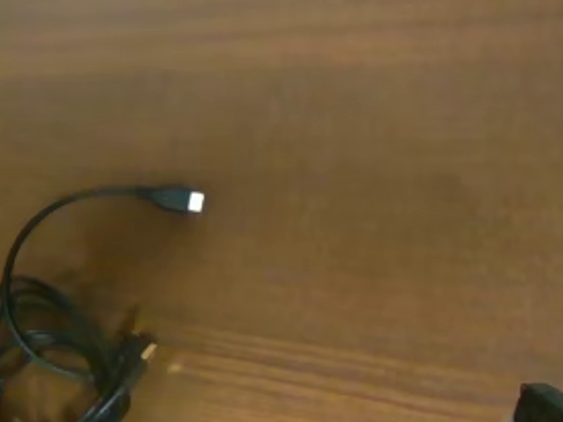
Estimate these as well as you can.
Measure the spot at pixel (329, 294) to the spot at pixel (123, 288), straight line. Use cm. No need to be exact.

16 centimeters

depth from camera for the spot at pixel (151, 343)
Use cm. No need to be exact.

47 centimeters

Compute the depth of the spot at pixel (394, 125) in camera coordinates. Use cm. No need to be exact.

52 centimeters

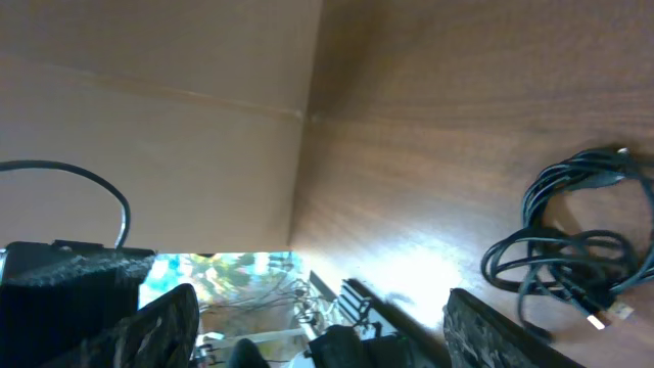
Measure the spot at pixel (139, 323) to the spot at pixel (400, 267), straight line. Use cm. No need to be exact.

53 centimeters

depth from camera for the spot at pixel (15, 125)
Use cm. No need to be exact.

67 centimeters

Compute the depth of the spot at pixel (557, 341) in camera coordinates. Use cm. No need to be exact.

34 centimeters

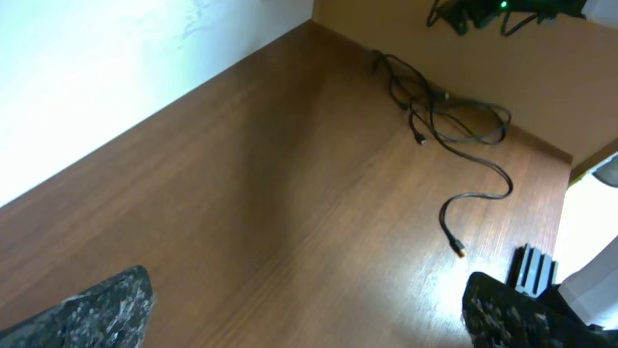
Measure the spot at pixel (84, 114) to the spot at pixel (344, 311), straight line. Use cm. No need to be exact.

54 centimeters

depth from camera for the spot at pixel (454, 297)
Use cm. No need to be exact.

53 centimeters

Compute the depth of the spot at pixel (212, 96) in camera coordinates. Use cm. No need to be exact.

74 centimeters

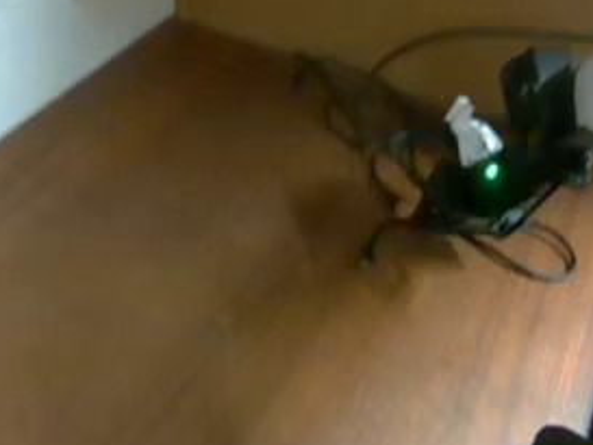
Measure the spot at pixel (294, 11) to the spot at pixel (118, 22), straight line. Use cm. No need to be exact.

26 centimeters

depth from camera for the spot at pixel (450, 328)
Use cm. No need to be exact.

74 centimeters

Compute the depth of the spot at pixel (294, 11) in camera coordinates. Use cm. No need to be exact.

106 centimeters

